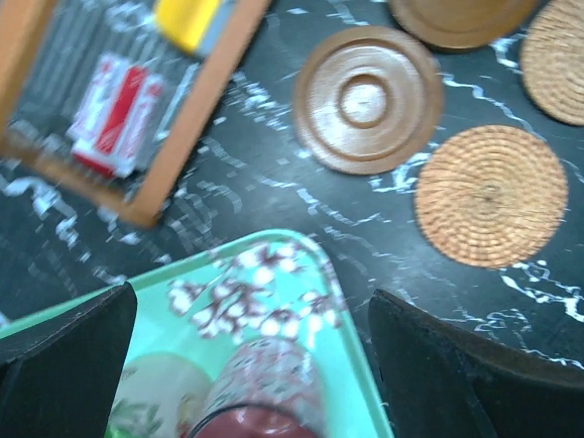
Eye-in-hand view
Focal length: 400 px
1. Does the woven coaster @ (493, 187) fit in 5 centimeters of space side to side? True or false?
False
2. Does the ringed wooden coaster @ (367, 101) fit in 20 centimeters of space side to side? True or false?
True
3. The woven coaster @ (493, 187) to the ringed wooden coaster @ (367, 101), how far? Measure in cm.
11.4 centimeters
